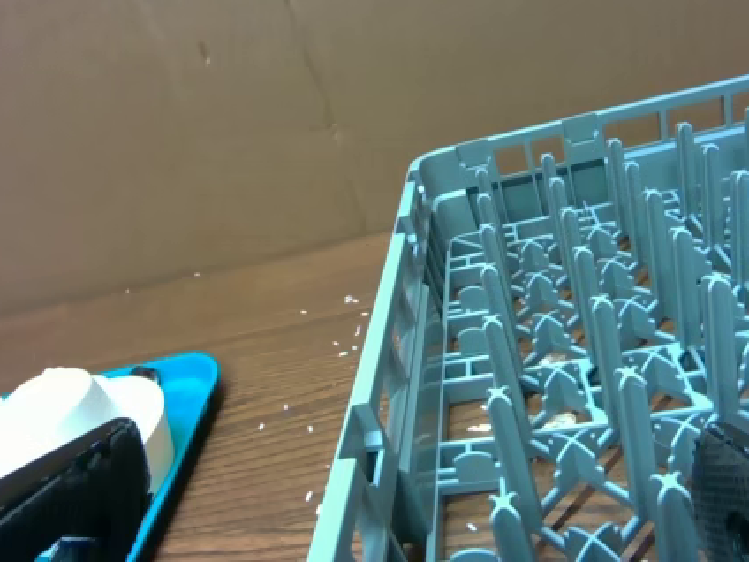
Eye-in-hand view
Would a 10 cm advance of the TCP along its approach vector fall short of the teal tray @ (188, 370)? Yes or no?
Yes
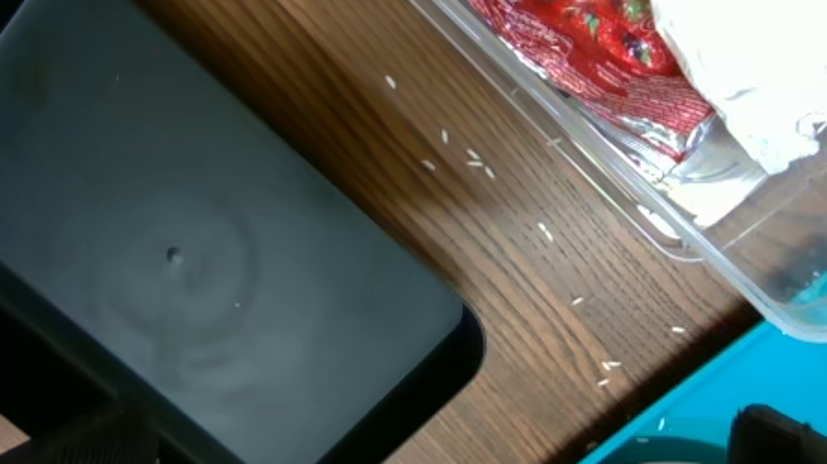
Would a 37 cm advance of the TCP along its approach vector fall short of the black tray @ (24, 372)? Yes or no?
No
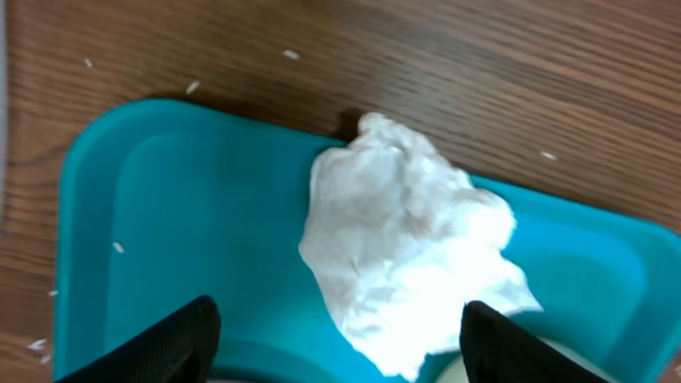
Would a 20 cm advance of the TCP along its approach vector fall short of the teal tray @ (185, 176)? Yes or no?
No
